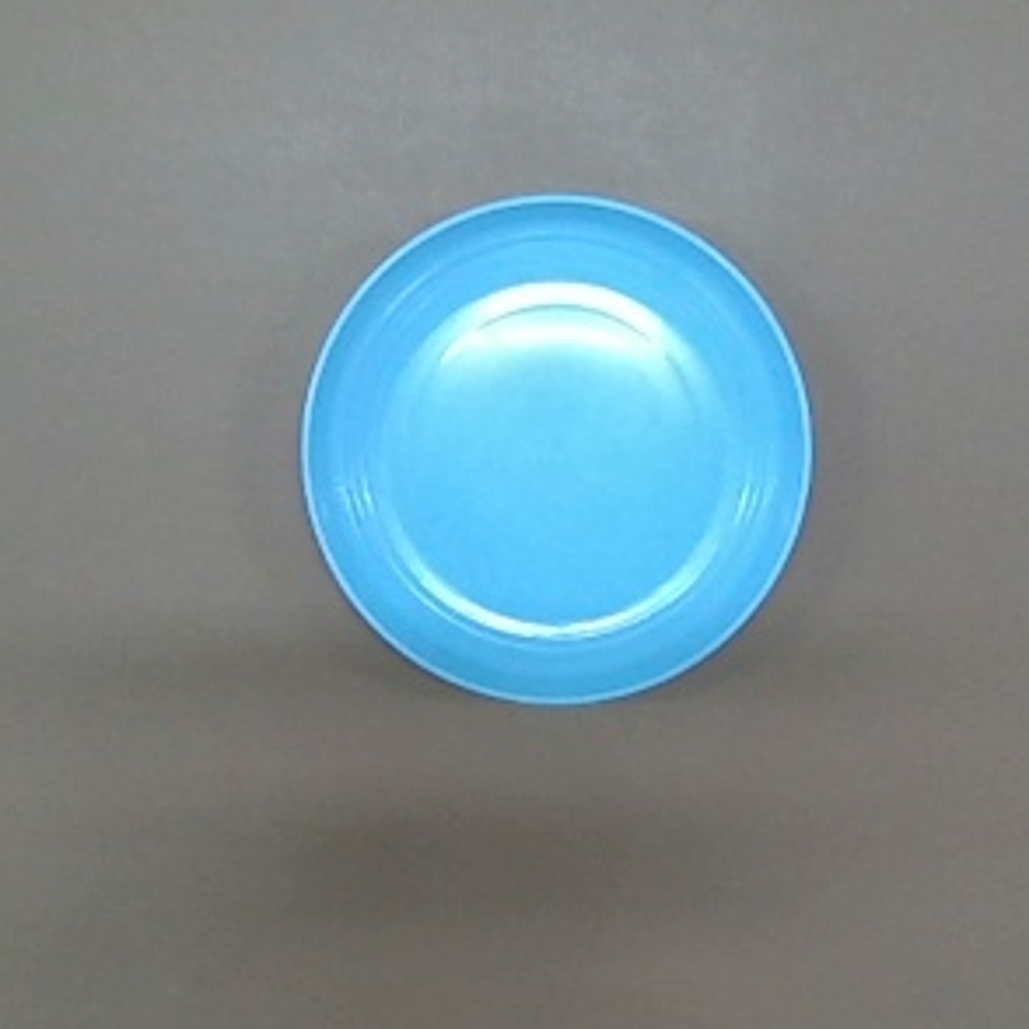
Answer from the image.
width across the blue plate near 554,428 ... 19.9 centimetres
